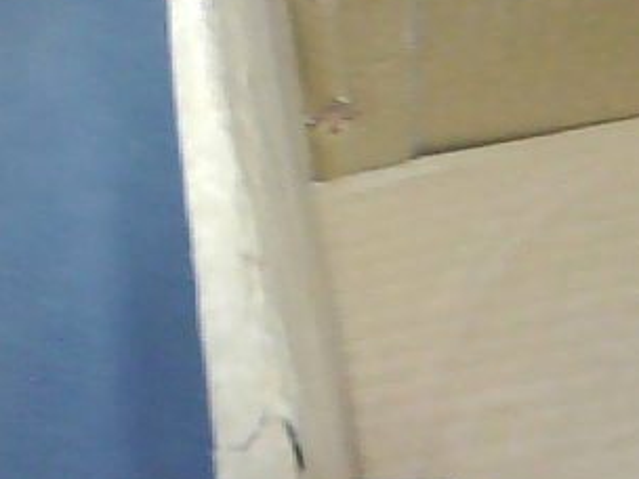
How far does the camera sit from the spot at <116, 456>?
about 46.6 cm
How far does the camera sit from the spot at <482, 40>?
about 30.8 cm
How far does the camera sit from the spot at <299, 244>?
about 18.5 cm
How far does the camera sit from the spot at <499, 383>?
about 30.3 cm
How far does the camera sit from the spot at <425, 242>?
about 33.1 cm
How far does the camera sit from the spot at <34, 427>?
about 51.1 cm
